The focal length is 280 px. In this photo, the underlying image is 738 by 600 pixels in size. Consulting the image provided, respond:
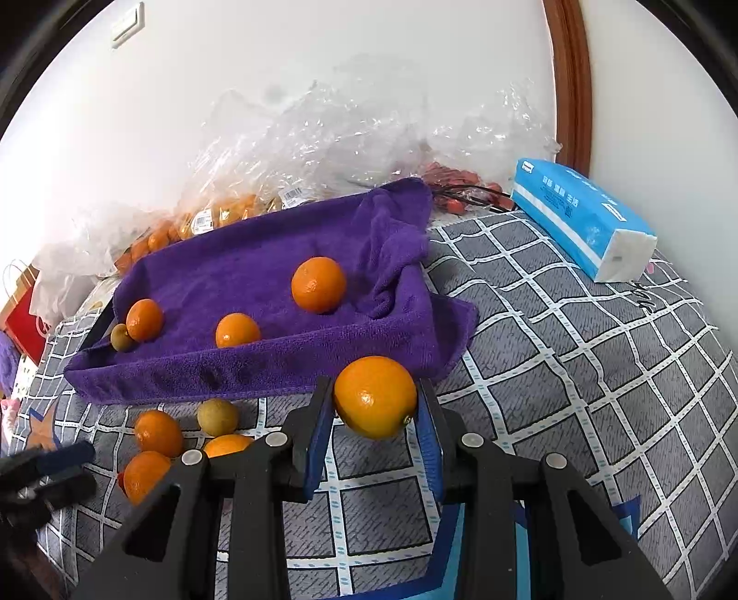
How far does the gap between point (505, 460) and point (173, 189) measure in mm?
599

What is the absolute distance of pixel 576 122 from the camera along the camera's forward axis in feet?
1.09

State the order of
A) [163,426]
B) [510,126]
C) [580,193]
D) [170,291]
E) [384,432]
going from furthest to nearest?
1. [510,126]
2. [170,291]
3. [580,193]
4. [163,426]
5. [384,432]

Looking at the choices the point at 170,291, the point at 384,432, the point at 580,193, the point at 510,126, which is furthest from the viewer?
the point at 510,126

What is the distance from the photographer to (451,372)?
15.8 centimetres

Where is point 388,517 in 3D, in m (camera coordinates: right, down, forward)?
(0.006, 0.089, 0.103)

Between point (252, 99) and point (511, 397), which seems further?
point (252, 99)

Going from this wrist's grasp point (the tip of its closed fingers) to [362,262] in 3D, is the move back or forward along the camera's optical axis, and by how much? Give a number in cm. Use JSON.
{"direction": "forward", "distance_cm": 11.0}

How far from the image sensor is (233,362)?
143 millimetres

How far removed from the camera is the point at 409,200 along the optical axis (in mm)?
297

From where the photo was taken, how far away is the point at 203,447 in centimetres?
13.5

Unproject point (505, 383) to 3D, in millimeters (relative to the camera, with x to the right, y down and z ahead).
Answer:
(70, 37, 139)

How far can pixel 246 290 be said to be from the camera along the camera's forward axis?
240 millimetres

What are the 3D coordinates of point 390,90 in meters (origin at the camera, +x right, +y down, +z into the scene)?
(0.026, -0.354, 0.347)

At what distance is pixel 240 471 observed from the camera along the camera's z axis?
61mm

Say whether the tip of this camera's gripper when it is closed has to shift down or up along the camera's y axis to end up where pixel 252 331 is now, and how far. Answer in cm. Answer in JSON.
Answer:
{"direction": "up", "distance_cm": 2.6}

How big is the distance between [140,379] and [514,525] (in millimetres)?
216

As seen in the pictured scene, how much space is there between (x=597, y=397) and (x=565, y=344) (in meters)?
0.04

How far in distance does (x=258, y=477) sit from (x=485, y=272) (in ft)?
0.70

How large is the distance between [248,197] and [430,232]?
10.76 inches

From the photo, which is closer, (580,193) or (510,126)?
(580,193)

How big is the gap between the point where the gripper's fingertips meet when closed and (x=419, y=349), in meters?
0.03

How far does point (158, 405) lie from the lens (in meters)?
0.15

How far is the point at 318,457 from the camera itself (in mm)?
80

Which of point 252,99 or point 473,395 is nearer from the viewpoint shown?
point 473,395

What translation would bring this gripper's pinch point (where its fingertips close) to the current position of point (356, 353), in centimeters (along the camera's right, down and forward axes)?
(-1.0, -1.6, 1.7)

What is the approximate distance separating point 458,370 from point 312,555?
4.94 inches
